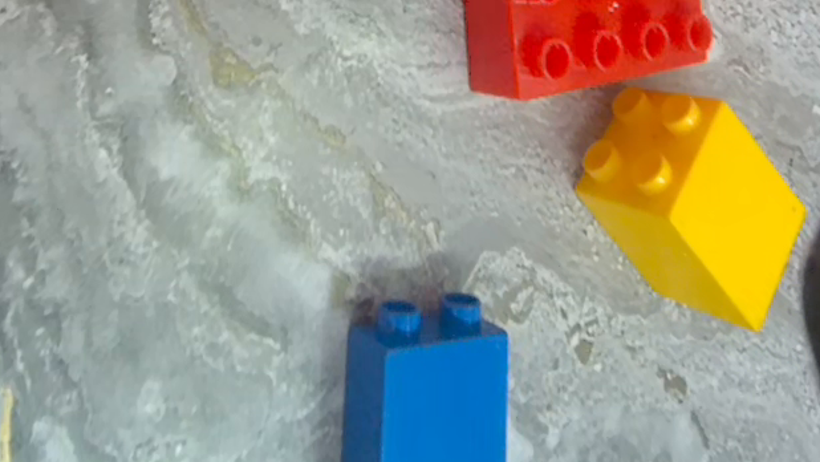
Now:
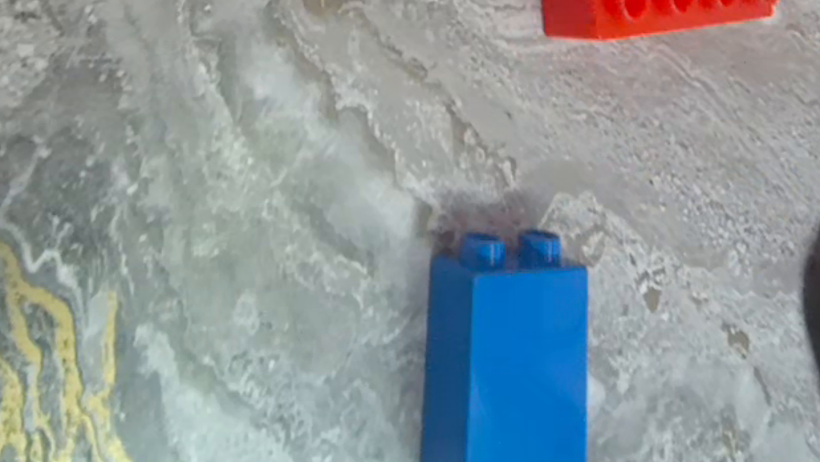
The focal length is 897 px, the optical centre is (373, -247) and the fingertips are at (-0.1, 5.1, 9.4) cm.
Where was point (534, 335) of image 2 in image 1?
[450, 405]
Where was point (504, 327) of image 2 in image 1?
[417, 401]
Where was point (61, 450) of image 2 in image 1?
out of view
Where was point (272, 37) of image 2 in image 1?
[178, 116]
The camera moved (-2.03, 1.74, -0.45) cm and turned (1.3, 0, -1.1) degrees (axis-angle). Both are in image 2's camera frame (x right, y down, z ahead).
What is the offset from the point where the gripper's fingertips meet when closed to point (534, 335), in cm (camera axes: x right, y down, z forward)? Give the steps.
Match in image 1: (450, 405)
Lens distortion: small
Corrected for the turn = (450, 405) rotated by (-1.3, 0, 1.1) degrees = (438, 438)
Shift in y = 438 − 335 = 103 px
Pixels from centre = 438 − (-247) = 685 px
Depth = (focal length × move down − pixels from centre × move ahead) ÷ shift = (897 × 1.74 − 685 × (-0.45)) ÷ 103 = (1560.78 − (-308.25)) ÷ 103 = 1869.03 ÷ 103 = 18.1 cm
Right of the camera ≈ 3.3 cm
Down from the camera ≈ 11.0 cm
From the fingertips = (right, down, depth) − fingertips = (3.3, 11.0, 18.1) − (-0.1, 5.1, 9.4) = (3.4, 5.9, 8.7) cm
Between the fingers? no
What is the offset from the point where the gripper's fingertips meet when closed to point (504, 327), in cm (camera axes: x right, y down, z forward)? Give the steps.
Match in image 1: (417, 401)
Lens distortion: small
Corrected for the turn = (417, 401) rotated by (-1.3, 0, 1.1) degrees = (405, 433)
Shift in y = 433 − 327 = 106 px
Pixels from centre = 433 − (-247) = 680 px
Depth = (focal length × move down − pixels from centre × move ahead) ÷ shift = (897 × 1.74 − 680 × (-0.45)) ÷ 106 = (1560.78 − (-306)) ÷ 106 = 1866.78 ÷ 106 = 17.6 cm
Right of the camera ≈ 2.6 cm
Down from the camera ≈ 10.6 cm
From the fingertips = (right, down, depth) − fingertips = (2.6, 10.6, 17.6) − (-0.1, 5.1, 9.4) = (2.7, 5.5, 8.2) cm
Between the fingers? no
